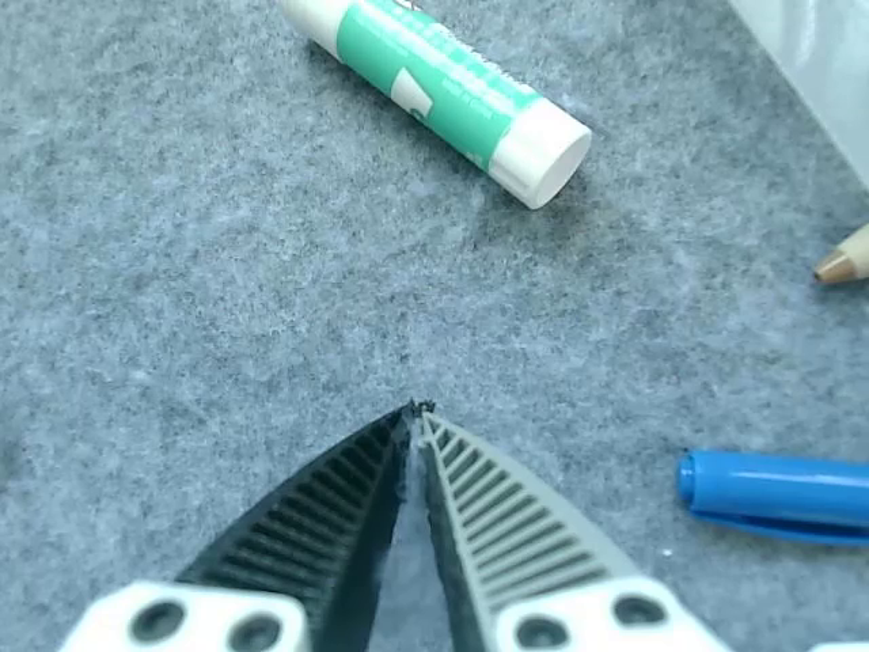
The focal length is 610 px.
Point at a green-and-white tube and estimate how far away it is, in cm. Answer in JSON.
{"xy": [518, 136], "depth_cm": 12.6}
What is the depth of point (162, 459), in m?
0.154
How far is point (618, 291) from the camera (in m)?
0.134
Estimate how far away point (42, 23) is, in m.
0.180
